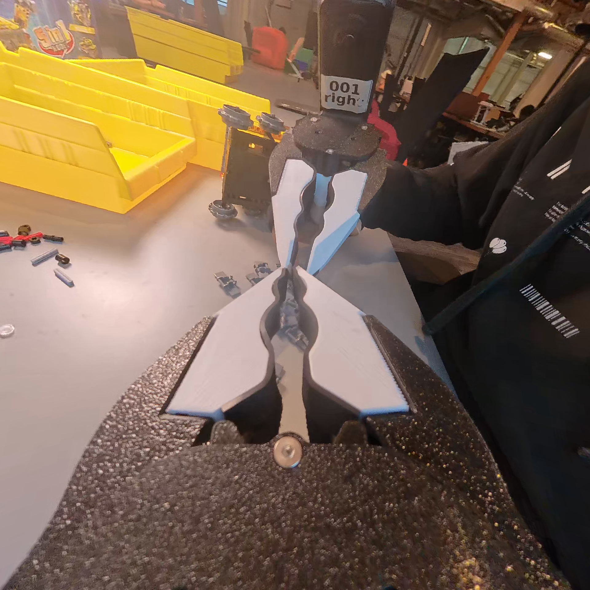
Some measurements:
Has the spot at (37, 80) got more than 23 cm of space between it and the camera? -> yes
Has the black sleeve near (431, 198) got more than 19 cm of space between it and the camera? -> yes
Has the spot at (88, 113) got more than 26 cm of space between it and the camera? -> yes
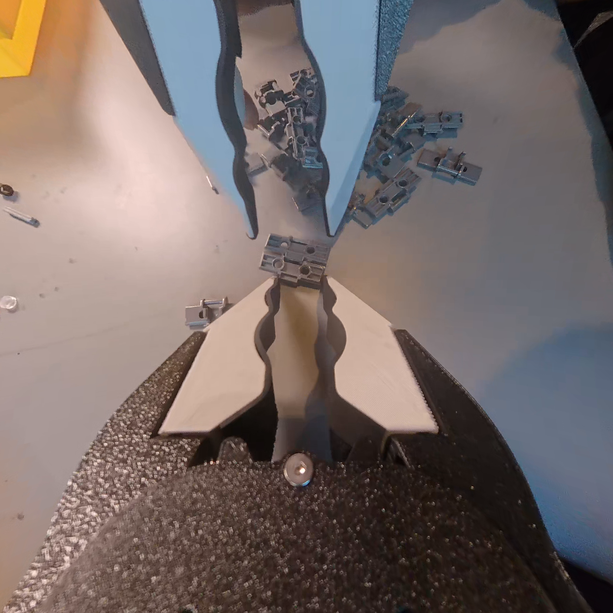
Has the yellow block near (13, 36) got more than 40 cm of space between it and the camera? -> no
Has the spot at (287, 418) got more than 30 cm of space between it and the camera? -> no
Has the grey table near (99, 166) got more than 10 cm of space between it and the camera? -> yes
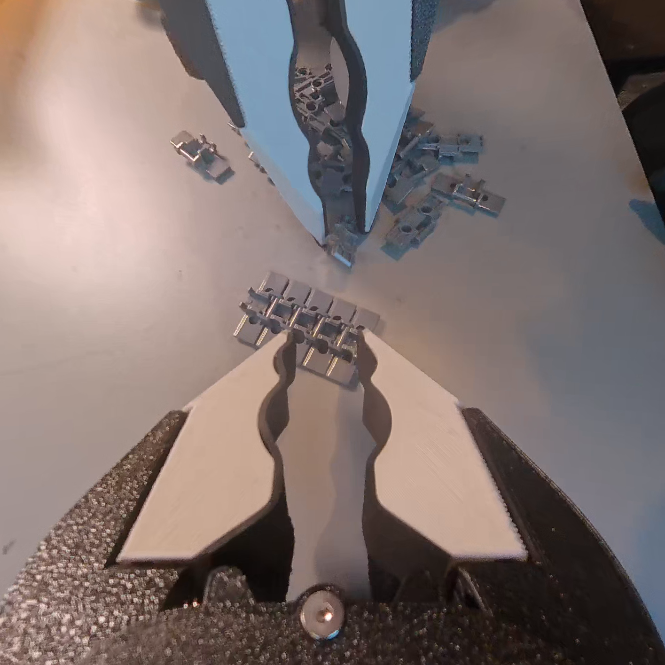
Has the gray table near (29, 363) got more than 10 cm of space between it and the camera? -> yes
Has the spot at (175, 645) got more than 2 cm of space between it and the camera? -> yes
Has the spot at (247, 210) got more than 9 cm of space between it and the camera? -> yes
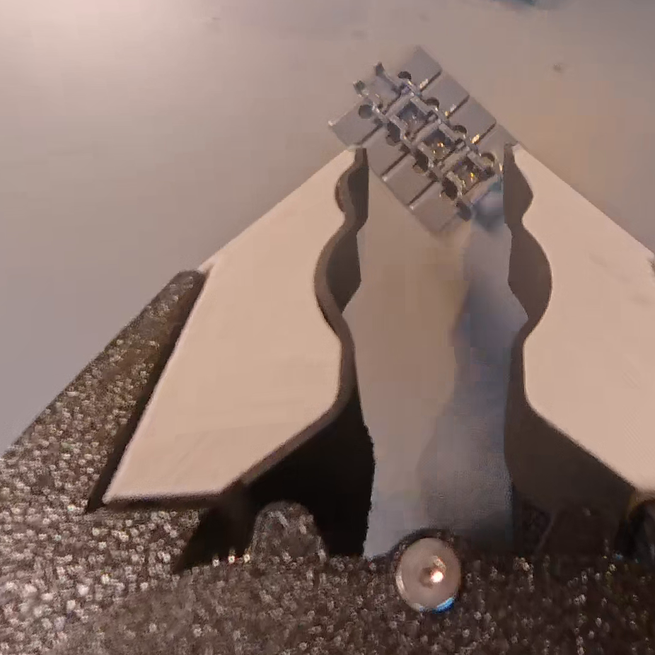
Has the matt grey counter near (25, 48) got more than 30 cm of space between it and the camera? -> no
Has the spot at (78, 124) got more than 10 cm of space between it and the camera? -> yes
Has the spot at (524, 155) got more than 7.8 cm of space between it and the camera? -> yes
